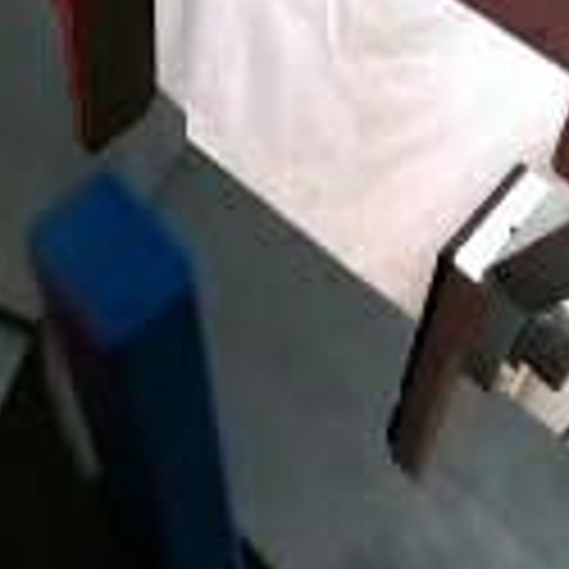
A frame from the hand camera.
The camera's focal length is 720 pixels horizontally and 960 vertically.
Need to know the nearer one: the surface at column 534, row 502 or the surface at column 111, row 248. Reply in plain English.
The closer one is the surface at column 111, row 248.
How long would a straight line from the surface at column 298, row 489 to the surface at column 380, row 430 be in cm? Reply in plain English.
Roughly 6.6 centimeters in a straight line.
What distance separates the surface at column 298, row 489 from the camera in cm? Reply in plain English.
Roughly 42.3 centimeters from the viewpoint.
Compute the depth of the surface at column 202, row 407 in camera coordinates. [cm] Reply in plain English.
Looks like 14.1 centimeters.
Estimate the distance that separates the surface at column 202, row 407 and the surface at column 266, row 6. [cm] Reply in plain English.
It's about 69.5 centimeters.
